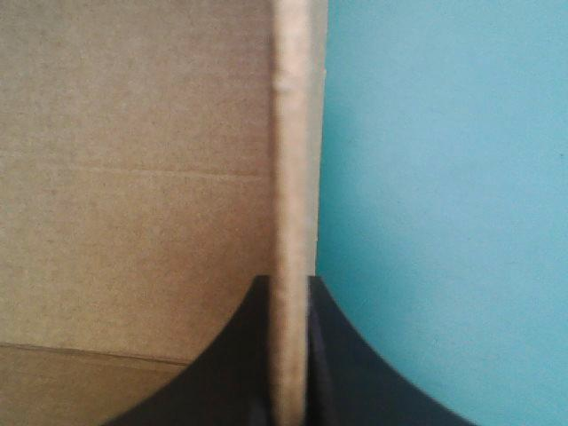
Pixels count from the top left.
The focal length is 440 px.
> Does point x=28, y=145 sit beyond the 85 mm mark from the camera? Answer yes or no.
yes
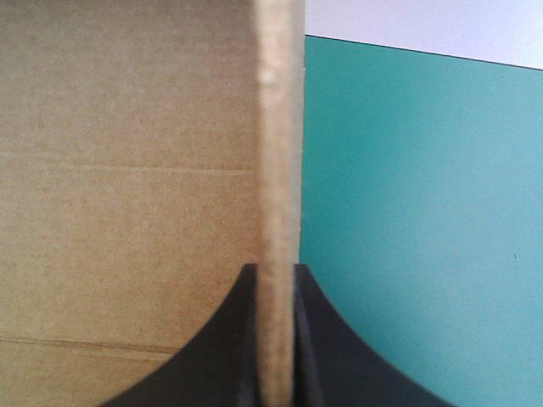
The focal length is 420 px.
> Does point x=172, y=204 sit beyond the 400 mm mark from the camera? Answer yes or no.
no
